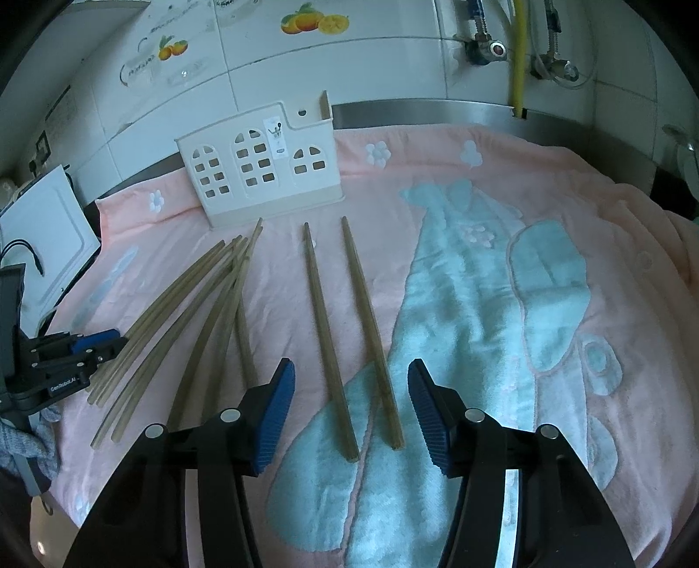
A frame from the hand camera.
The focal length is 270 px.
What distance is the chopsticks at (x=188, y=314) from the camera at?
About 21 cm.
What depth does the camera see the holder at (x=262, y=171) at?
About 28 cm.
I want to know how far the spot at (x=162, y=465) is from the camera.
About 5 cm.
